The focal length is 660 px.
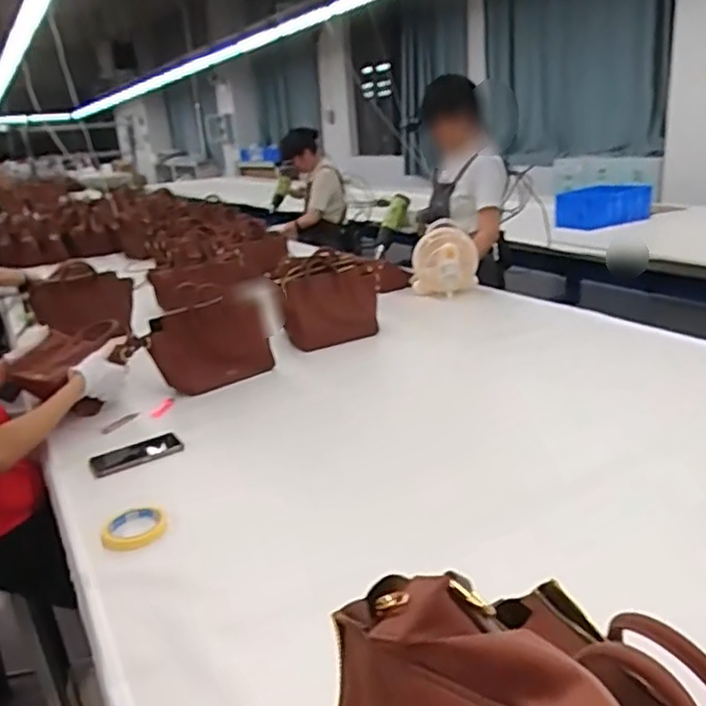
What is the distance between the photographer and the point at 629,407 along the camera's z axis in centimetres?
149.4

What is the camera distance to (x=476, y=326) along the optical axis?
76.78 inches

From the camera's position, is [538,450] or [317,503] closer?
[317,503]

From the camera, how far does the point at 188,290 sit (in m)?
1.618

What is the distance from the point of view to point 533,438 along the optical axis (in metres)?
1.584

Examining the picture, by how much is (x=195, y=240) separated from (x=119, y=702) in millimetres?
2123

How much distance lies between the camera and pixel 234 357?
5.302 feet

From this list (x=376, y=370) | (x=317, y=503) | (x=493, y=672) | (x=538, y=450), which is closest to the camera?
(x=493, y=672)

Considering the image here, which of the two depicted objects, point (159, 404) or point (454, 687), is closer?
point (454, 687)

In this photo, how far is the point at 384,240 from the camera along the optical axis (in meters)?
2.800

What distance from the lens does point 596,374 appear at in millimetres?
1686

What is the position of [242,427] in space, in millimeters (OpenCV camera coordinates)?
(-241, 162, 1429)

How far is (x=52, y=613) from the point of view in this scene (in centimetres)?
158.3

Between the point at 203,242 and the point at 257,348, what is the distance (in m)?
1.321

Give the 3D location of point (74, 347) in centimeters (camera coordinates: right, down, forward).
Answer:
(-66.8, -1.3, 157.3)

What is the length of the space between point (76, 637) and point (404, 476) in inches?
34.69

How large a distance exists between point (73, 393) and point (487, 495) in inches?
37.09

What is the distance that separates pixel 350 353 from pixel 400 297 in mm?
581

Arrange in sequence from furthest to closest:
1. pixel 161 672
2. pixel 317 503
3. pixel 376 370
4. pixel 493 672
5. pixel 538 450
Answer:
pixel 376 370 → pixel 538 450 → pixel 317 503 → pixel 161 672 → pixel 493 672

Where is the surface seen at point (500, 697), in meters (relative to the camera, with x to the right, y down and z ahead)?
(0.057, 0.133, 0.254)

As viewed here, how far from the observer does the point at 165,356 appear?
1577mm

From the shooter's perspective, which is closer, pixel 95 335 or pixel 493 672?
pixel 493 672

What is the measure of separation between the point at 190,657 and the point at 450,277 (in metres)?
1.698
